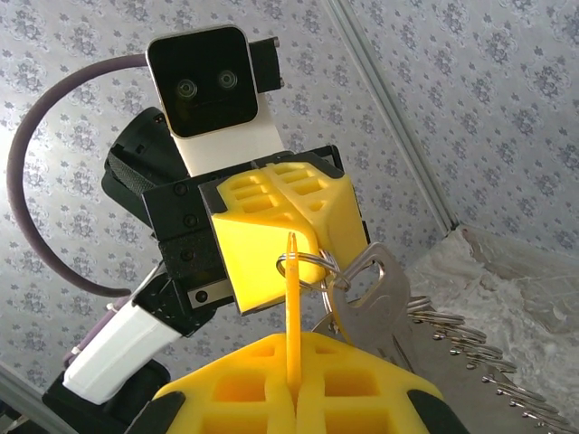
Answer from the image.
Need to know how much deeper point (458,286) is than point (185,227).
60.4 centimetres

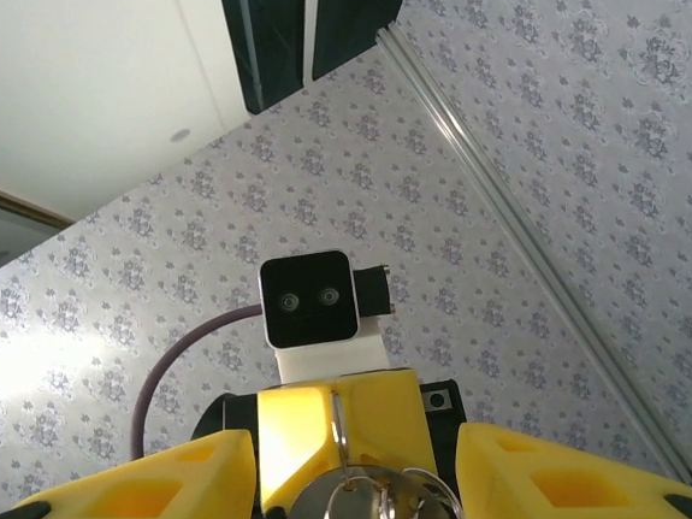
Need to know how much deeper point (544,160) is than point (284,491).
56.9 centimetres

